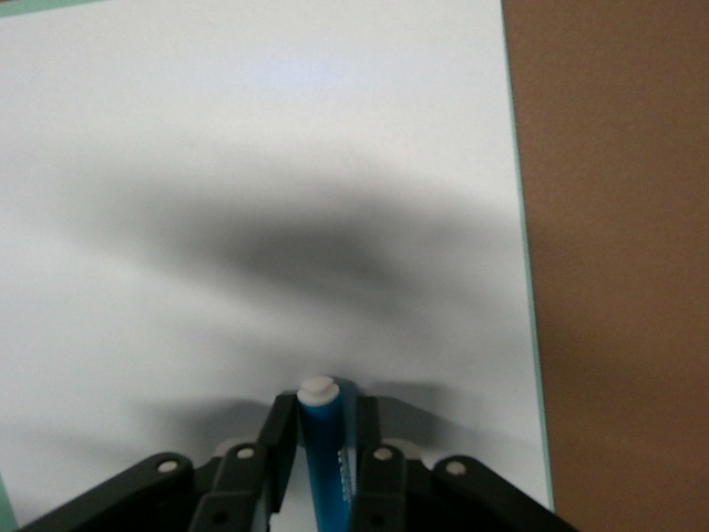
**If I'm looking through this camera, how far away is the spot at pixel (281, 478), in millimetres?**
Depth: 138 mm.

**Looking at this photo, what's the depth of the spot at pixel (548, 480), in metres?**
Around 0.172 m.

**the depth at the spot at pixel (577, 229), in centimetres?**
Looks like 15.5 cm.

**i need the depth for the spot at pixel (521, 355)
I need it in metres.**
The camera is 0.161 m from the spot at pixel (521, 355).

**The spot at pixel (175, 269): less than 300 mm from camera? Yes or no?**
Yes

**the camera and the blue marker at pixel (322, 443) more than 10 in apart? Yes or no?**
No

